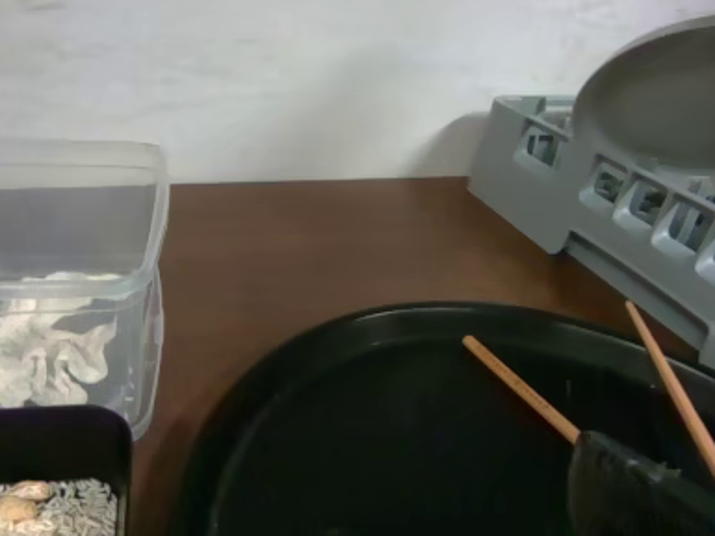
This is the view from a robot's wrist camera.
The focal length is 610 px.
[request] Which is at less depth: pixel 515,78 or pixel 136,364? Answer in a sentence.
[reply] Checking pixel 515,78 against pixel 136,364, the one with less depth is pixel 136,364.
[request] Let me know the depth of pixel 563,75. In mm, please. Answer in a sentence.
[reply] The camera is separated from pixel 563,75 by 711mm.
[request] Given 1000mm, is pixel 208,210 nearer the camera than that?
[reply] yes
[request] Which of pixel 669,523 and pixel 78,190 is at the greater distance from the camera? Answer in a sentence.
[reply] Of the two, pixel 669,523 and pixel 78,190, the farther is pixel 78,190.
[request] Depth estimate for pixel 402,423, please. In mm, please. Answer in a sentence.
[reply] The estimated depth of pixel 402,423 from the camera is 355mm.
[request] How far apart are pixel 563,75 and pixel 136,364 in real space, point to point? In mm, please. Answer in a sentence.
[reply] As the crow flies, pixel 563,75 to pixel 136,364 is 607mm.
